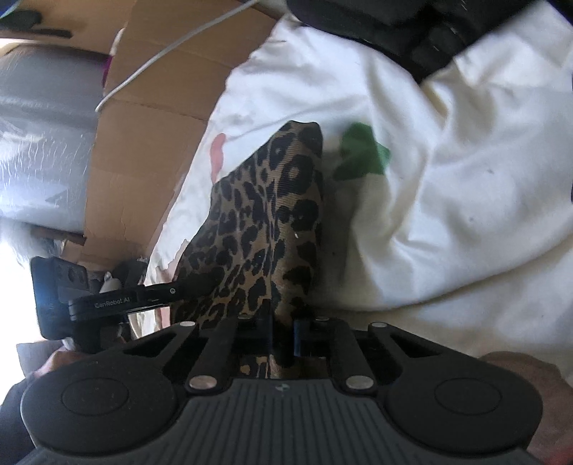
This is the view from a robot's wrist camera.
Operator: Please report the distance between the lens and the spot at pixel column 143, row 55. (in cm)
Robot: 27.7 cm
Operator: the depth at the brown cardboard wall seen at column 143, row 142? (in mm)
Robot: 438 mm
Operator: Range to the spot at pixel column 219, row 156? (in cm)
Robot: 33.2 cm
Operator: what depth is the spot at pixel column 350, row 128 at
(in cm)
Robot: 15.4 cm
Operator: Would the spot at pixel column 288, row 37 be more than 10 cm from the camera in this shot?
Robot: yes
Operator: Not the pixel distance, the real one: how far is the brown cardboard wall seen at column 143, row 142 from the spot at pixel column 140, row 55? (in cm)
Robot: 19.3 cm
